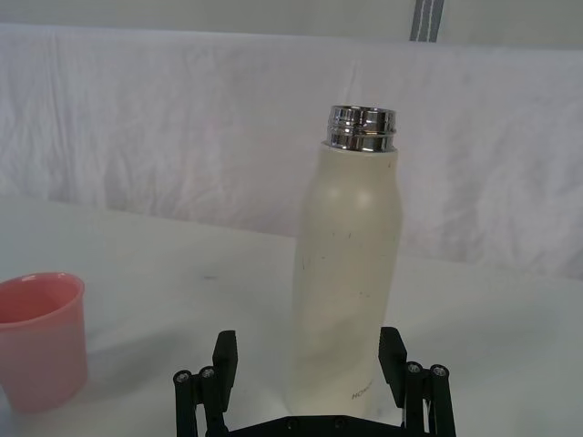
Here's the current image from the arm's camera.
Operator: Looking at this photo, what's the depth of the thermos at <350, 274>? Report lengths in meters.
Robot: About 0.218 m.
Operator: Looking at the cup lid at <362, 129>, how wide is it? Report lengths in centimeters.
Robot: About 2.4 cm.
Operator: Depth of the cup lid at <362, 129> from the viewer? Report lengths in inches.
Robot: About 8.1 in.
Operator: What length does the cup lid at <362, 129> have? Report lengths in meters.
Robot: About 0.039 m.
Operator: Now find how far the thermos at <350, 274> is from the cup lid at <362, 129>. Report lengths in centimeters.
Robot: About 8.6 cm.
